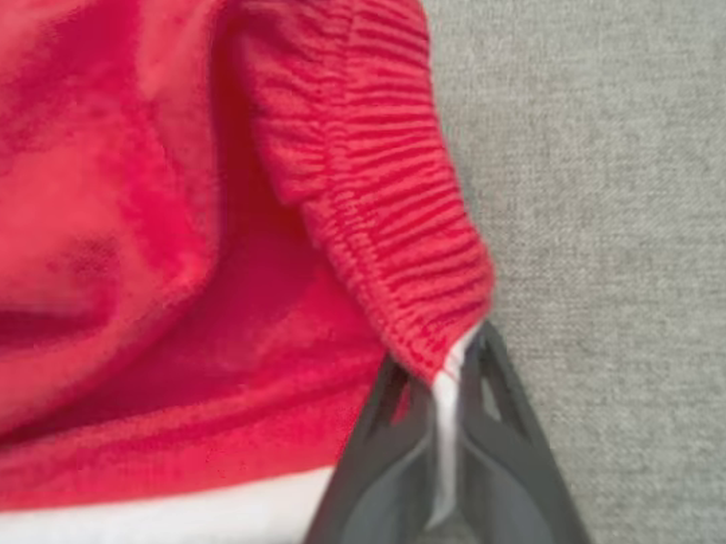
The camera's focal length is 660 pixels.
What distance is there between the point at column 569, row 211 and the point at column 217, row 3 in inches? Digits only. 2.9
From the camera, how far is the point at column 215, row 507 in inches? Digits only. 4.1
the point at column 217, row 3 or the point at column 562, row 191 nearer to camera point at column 217, row 3
Camera distance of the point at column 546, row 422 in inches? Digits only. 4.2
